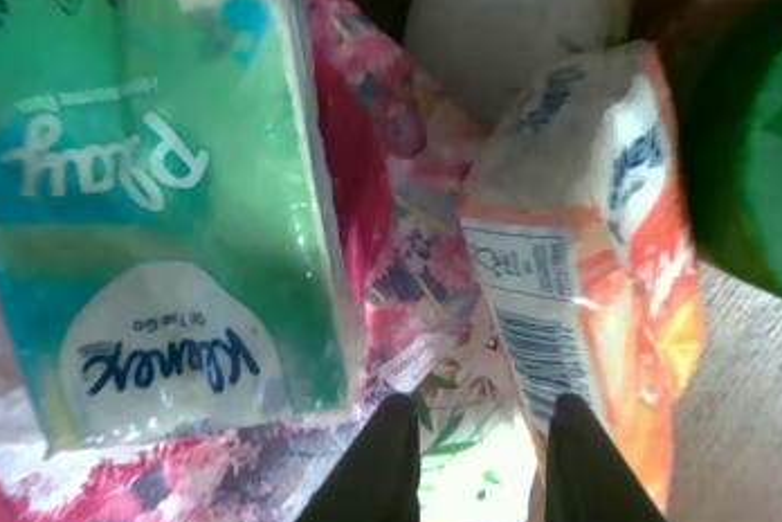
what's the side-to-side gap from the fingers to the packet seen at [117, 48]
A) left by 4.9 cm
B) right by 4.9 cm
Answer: A
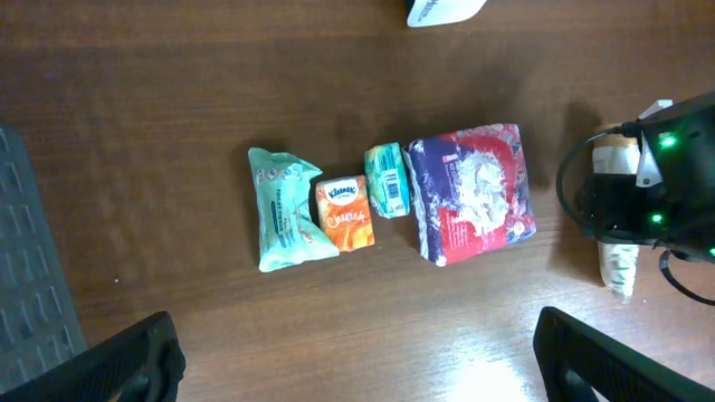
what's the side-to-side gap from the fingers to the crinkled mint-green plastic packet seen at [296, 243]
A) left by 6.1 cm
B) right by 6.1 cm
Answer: A
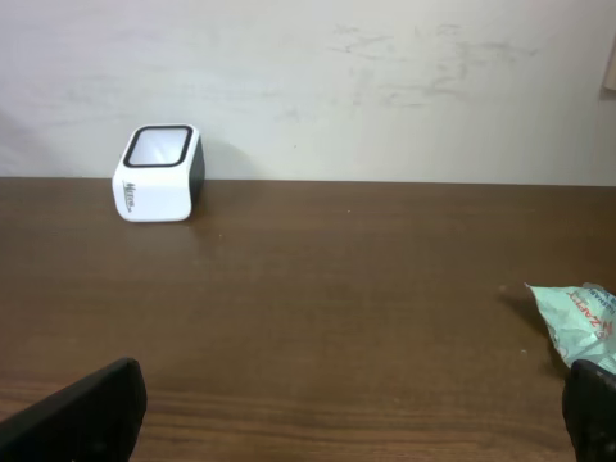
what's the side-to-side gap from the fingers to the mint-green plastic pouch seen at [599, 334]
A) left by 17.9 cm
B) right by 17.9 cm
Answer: B
